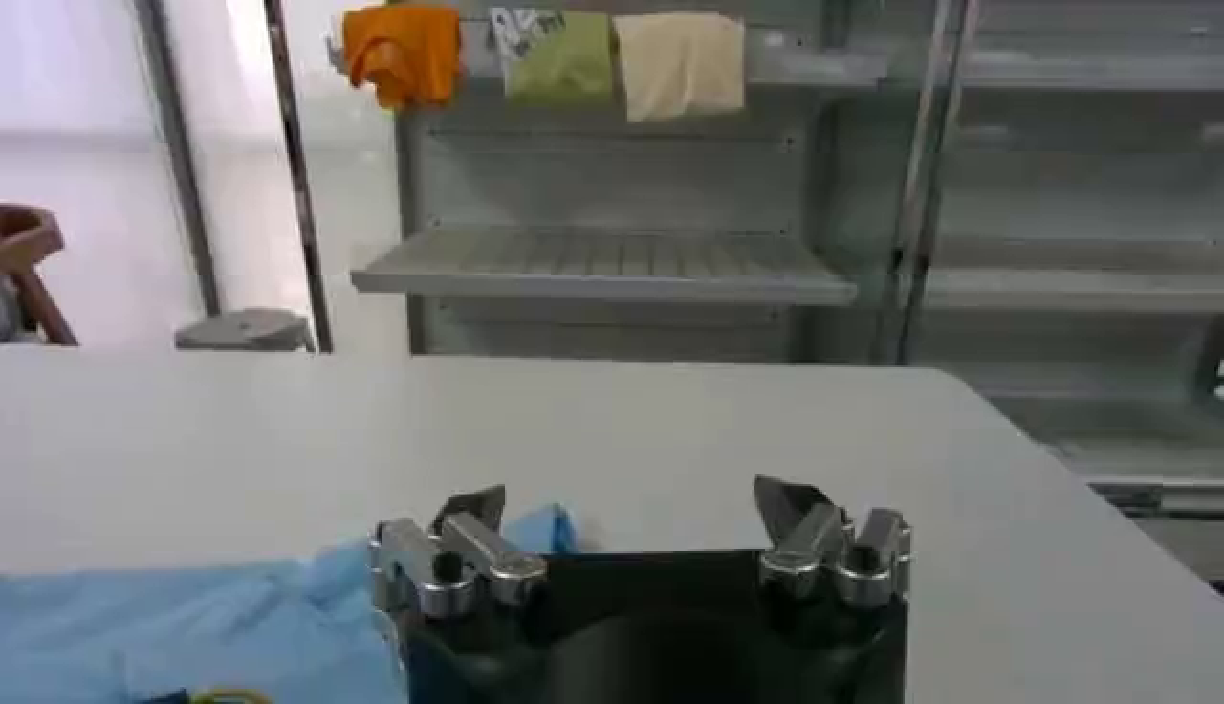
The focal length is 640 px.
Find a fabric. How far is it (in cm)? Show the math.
Pixel: (681, 46)
Endpoints: (623, 70), (743, 58)
Size in pixels = √((743 - 623)² + (70 - 58)²) = 121 px
Actual size ≈ 18.8 cm
Depth = focal length × actual size / size in pixels = 640 × 18.8 / 121 = 99.4 cm
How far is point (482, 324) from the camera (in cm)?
151.4
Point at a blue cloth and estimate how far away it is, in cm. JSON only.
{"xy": [117, 636], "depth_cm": 28.9}
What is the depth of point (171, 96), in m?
1.600
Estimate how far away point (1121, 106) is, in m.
1.321
